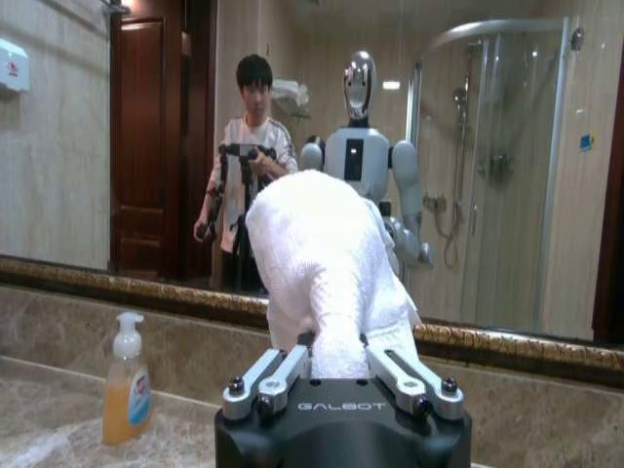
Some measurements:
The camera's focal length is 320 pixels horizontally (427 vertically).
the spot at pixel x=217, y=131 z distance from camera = 2.13 metres
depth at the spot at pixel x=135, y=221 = 2.13 metres
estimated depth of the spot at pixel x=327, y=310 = 0.18 metres
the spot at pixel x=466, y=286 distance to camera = 2.61 metres
